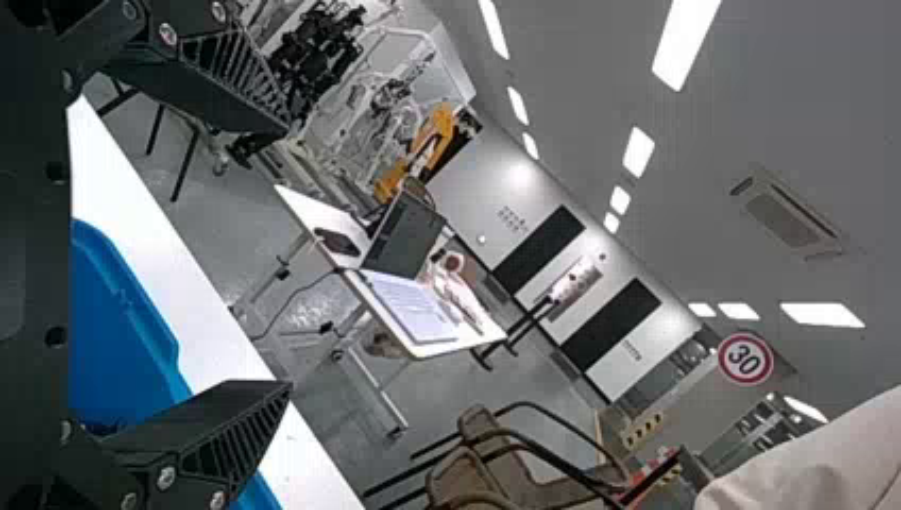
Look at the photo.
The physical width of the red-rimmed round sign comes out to 0.5m.
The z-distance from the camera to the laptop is 1.3m.
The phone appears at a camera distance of 1.2m.
